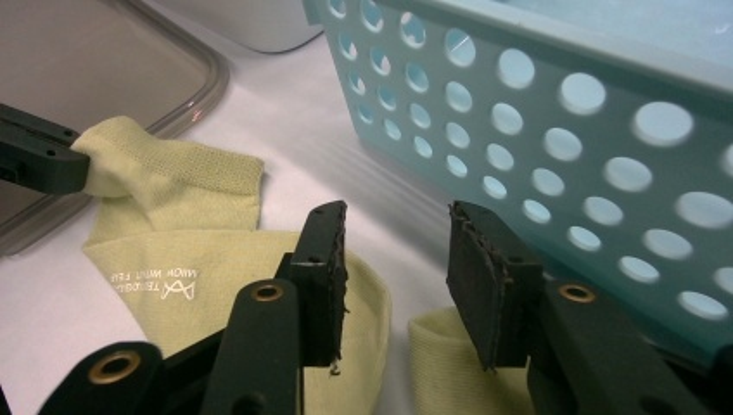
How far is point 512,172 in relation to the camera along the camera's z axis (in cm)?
11.0

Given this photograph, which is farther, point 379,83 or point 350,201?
point 350,201

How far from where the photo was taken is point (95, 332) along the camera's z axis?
141mm

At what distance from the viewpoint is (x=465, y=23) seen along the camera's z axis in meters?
0.083

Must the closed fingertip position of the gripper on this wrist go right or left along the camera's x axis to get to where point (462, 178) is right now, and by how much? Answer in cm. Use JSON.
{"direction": "right", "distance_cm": 2.5}

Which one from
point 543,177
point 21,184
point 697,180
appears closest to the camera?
point 697,180

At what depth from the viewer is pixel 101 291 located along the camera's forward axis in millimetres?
151

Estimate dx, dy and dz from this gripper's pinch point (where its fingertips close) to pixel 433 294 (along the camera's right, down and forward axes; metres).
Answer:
(0.014, 0.024, 0.017)

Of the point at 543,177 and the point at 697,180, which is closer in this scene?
the point at 697,180

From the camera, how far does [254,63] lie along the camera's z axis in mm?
222

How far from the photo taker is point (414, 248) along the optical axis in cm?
14.0

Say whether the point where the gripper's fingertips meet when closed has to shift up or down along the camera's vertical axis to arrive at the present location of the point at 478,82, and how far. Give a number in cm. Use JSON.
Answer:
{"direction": "up", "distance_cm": 3.8}

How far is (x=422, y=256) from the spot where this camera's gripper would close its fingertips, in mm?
30

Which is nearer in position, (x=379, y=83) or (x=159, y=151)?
(x=379, y=83)

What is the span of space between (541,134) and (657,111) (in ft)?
0.085

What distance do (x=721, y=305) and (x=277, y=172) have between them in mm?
155

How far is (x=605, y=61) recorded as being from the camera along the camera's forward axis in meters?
0.067

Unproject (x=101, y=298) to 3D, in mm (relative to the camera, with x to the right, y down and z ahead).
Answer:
(-106, 36, 149)

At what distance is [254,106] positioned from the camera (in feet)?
0.655

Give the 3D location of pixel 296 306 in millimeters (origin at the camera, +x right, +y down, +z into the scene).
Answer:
(-12, 17, 65)

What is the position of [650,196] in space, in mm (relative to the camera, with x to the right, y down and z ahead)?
(63, -2, 82)

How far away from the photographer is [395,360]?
0.120 meters

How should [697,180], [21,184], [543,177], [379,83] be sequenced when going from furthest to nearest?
1. [21,184]
2. [379,83]
3. [543,177]
4. [697,180]

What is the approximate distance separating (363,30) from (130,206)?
12.8cm

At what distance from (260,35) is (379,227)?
139 mm

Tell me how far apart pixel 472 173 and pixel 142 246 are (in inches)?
5.12

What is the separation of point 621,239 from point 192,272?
0.139 metres
